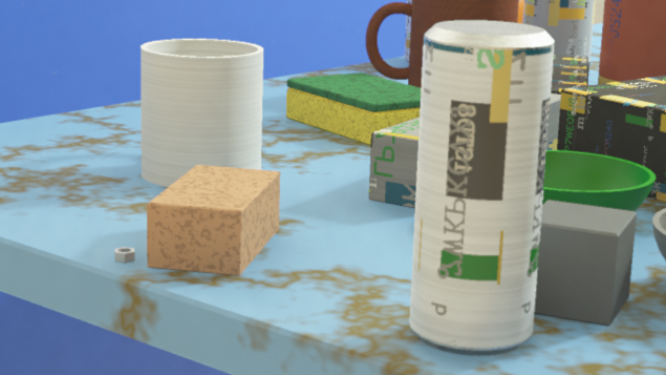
In camera coordinates, the cube at x=584, y=262 has a depth of 595 mm.
The range from the camera to the jar at x=654, y=3 is 991 mm.
Seen from the camera, the can at x=479, y=185 lies at a depth of 536 mm.
The straight-line distance between the cube at x=584, y=262 and the jar at x=654, y=3 is 450 mm.
distance from pixel x=578, y=258 to the can at x=479, y=185 is roughly 85 mm
Pixel x=577, y=75 and pixel x=611, y=291 sit about 446 mm from each other.
Between pixel x=480, y=2 and pixel x=81, y=303, the distance is 497 mm.
Seen from the camera, pixel x=577, y=75 lies at a depth of 1014 mm.
